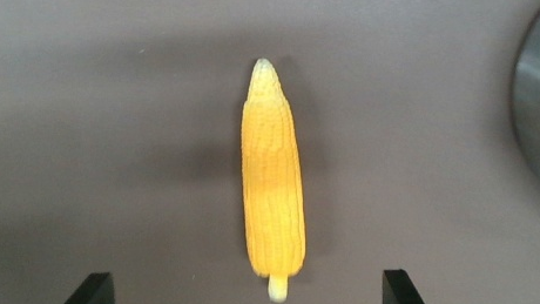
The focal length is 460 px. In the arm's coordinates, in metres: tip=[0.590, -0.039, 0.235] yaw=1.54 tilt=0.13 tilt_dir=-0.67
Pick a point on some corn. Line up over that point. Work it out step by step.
Corn: pixel (274, 180)
Where the gripper would land: (282, 135)
Error right in the picture ≈ -0.007 m
Error up in the picture ≈ -0.035 m
Picture right, in the arm's axes = (cos(yaw), sin(yaw)) = (cos(1.54), sin(1.54)) = (0.031, 1.000)
Picture up, in the arm's axes = (-sin(yaw), cos(yaw)) = (-1.000, 0.031)
Move = error right × picture right + error up × picture up = -0.007 × (0.031, 1.000) + (-0.035) × (-1.000, 0.031) = (0.035, -0.008) m
New position = tip + move = (0.590, -0.039) + (0.035, -0.008) = (0.625, -0.047) m
Distance to move = √(0.035² + (-0.008)²) = 0.036 m
Lined up before moving (within 0.02 m)? 0.036 ≥ 0.02, so no
